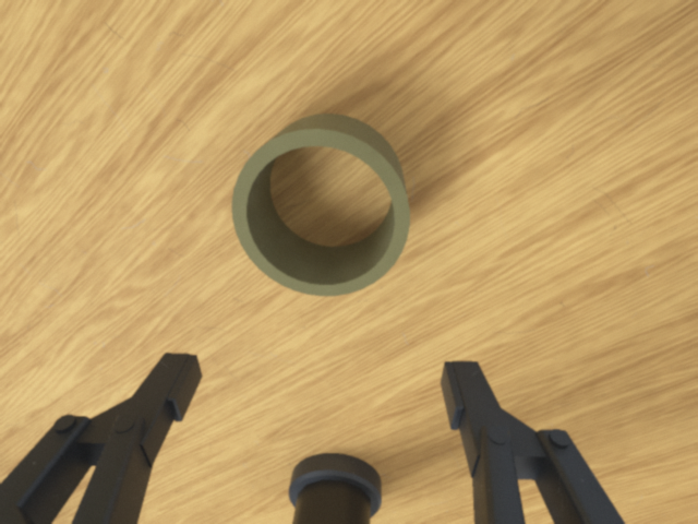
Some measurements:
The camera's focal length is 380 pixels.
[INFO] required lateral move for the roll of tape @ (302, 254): left
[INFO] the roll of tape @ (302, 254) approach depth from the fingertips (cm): 12
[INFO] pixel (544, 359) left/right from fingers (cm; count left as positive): -15
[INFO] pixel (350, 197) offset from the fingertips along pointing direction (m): 0.14
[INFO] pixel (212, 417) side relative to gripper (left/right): left
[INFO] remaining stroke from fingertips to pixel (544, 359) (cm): 13
